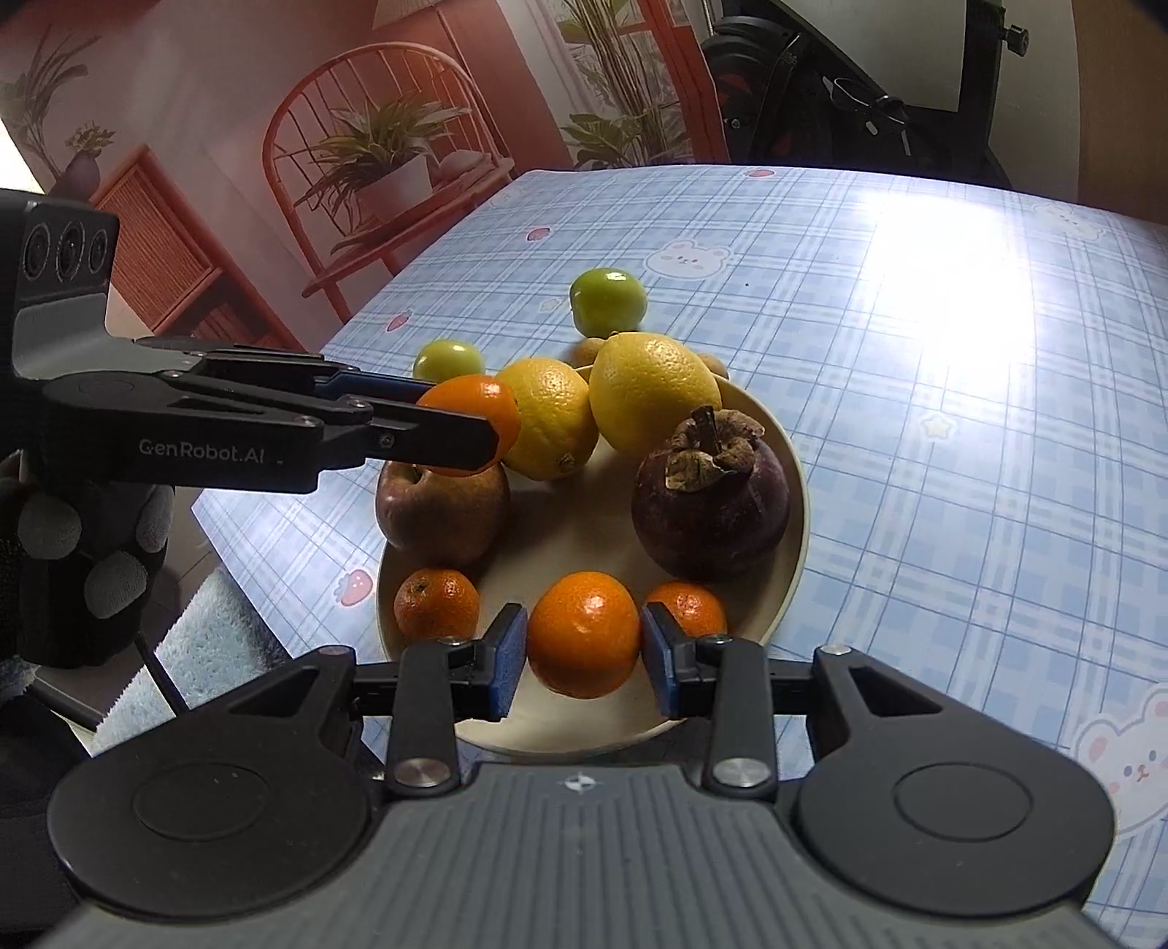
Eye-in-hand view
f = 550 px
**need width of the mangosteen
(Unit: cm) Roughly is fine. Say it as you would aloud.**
six centimetres

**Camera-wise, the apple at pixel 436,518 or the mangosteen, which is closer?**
the mangosteen

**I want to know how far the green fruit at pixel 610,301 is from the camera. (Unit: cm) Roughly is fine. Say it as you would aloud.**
thirty-two centimetres

